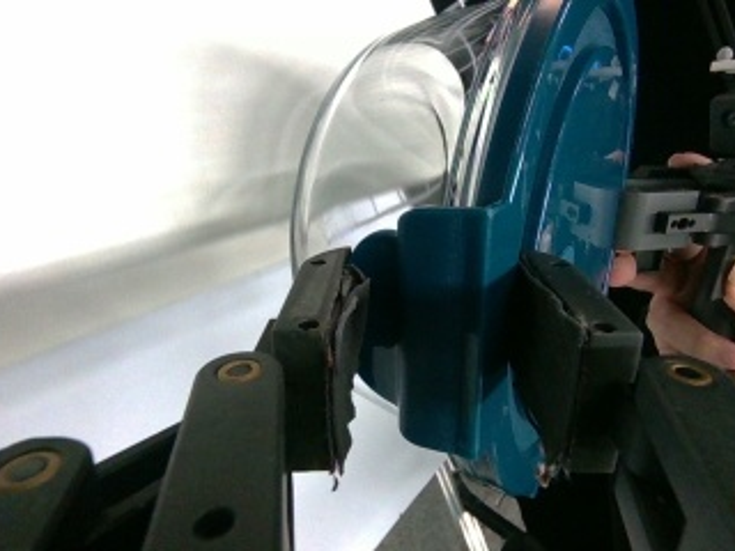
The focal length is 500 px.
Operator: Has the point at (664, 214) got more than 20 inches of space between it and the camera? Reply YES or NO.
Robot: NO.
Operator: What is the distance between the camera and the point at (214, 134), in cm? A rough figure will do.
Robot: Around 40 centimeters.
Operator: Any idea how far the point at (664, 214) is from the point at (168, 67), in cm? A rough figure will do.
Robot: Around 36 centimeters.
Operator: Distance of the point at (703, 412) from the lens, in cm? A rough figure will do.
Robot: Around 6 centimeters.
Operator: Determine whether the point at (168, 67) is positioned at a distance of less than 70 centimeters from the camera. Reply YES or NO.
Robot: YES.
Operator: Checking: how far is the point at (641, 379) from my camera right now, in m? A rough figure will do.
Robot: Around 0.07 meters.
